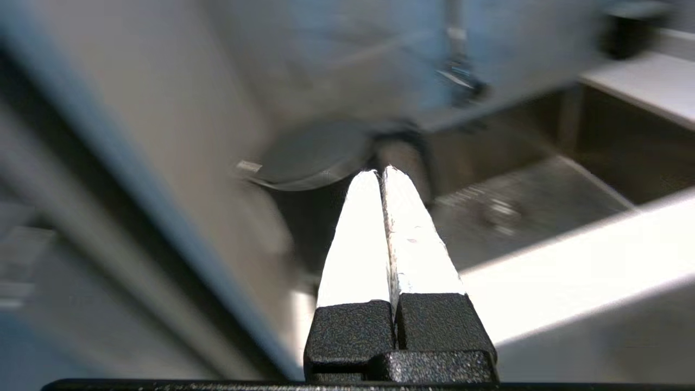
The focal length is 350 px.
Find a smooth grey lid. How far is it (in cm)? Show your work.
Pixel: (324, 148)
Opposite edges: (257, 171), (371, 140)
Apparent size = √((371 - 257)² + (171 - 140)²) = 118 px
True size ≈ 12.1 cm
Depth = focal length · true size / apparent size = 350 · 12.1 / 118 = 35.9 cm
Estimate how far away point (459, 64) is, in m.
0.746
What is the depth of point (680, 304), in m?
0.417
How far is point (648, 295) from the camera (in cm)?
39.7
